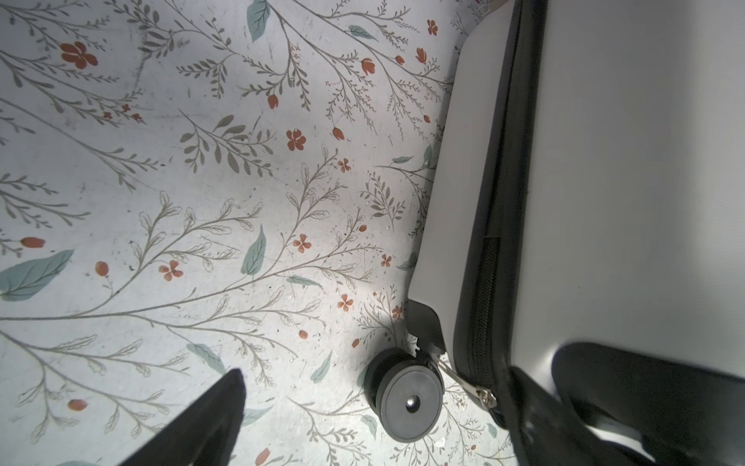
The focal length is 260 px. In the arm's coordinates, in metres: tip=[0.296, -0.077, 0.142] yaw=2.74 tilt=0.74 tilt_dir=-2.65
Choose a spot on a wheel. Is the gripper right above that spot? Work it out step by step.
Wheel: pixel (404, 389)
Going straight down, the gripper lands at: (288, 315)
Error right in the picture ≈ 0.084 m
Error up in the picture ≈ -0.057 m
Picture right, in the arm's axes = (cos(yaw), sin(yaw)) = (cos(2.74), sin(2.74)) = (-0.920, 0.391)
Picture up, in the arm's axes = (-sin(yaw), cos(yaw)) = (-0.391, -0.920)
Move = error right × picture right + error up × picture up = 0.084 × (-0.920, 0.391) + (-0.057) × (-0.391, -0.920) = (-0.055, 0.085) m
New position = tip + move = (0.296, -0.077) + (-0.055, 0.085) = (0.241, 0.008) m
Length of the move = √((-0.055)² + 0.085²) = 0.101 m
Lined up (within 0.02 m)? 0.101 ≥ 0.02, so no
